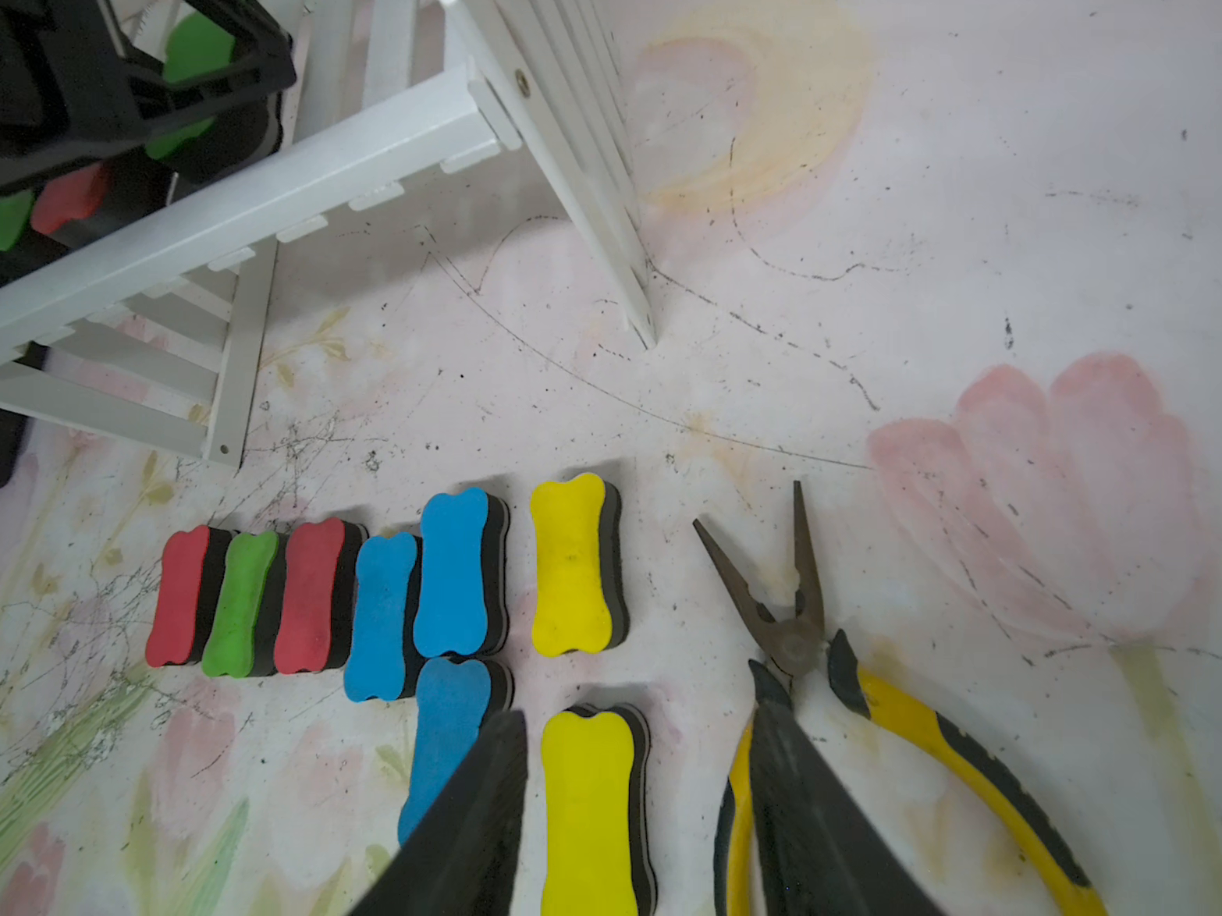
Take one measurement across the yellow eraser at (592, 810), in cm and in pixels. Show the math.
Real size ~ 3.6 cm
Edge pixels: (548, 810), (644, 810)
Size in the image = 644 - 548 = 96 px
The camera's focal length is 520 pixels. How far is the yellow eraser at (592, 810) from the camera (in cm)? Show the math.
Depth = focal length * real size / size in the image = 520 * 3.6 / 96 = 19.5 cm
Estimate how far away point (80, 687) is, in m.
0.332
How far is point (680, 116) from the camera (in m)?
0.307
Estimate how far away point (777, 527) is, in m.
0.221
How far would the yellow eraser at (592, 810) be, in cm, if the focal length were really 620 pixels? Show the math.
Depth = focal length * real size / size in the image = 620 * 3.6 / 96 = 23.2 cm
